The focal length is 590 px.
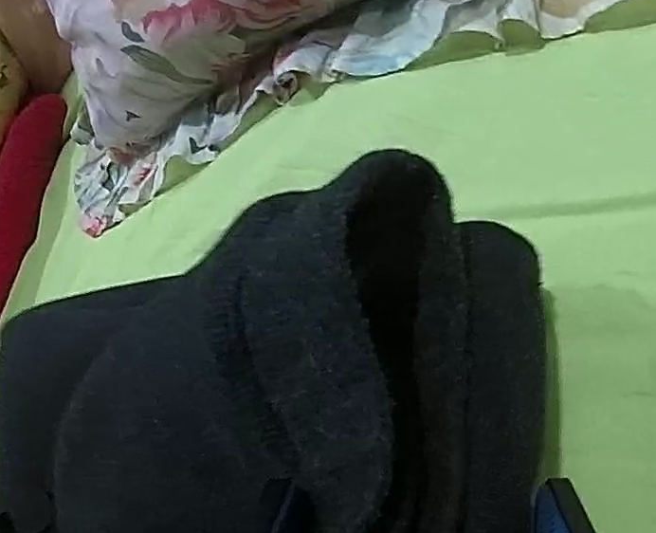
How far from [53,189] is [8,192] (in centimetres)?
5.2

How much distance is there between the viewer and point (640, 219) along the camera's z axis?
0.143 m

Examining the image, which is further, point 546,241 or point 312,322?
point 546,241

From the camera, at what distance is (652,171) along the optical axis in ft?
0.476

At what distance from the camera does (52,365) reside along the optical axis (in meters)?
0.202

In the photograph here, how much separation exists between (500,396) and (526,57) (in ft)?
0.430

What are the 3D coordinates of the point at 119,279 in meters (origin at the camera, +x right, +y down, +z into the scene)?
(-0.127, 0.005, 0.341)

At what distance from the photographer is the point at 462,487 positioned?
0.341 feet

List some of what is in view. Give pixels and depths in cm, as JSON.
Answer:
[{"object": "pants", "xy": [385, 379], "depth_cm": 10.9}]

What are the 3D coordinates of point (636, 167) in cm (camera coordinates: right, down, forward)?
(8.7, -3.1, 14.9)

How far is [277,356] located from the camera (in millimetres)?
112

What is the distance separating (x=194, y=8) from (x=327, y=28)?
66 mm

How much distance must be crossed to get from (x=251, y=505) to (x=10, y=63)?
0.570 metres

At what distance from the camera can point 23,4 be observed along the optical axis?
0.454 meters

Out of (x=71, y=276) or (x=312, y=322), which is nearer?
(x=312, y=322)

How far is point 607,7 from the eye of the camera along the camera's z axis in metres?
0.168

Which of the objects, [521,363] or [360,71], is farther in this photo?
[360,71]

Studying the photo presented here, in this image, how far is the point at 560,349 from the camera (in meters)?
0.144
